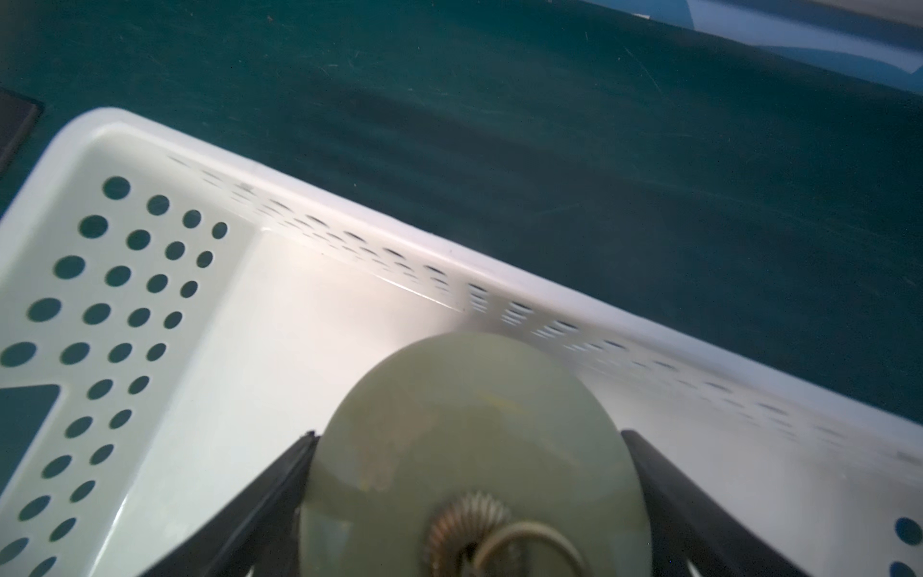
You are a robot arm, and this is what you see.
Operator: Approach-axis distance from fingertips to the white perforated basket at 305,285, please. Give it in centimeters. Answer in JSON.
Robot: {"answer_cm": 9.0}
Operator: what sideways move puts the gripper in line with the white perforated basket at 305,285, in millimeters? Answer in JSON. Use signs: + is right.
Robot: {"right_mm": -84}
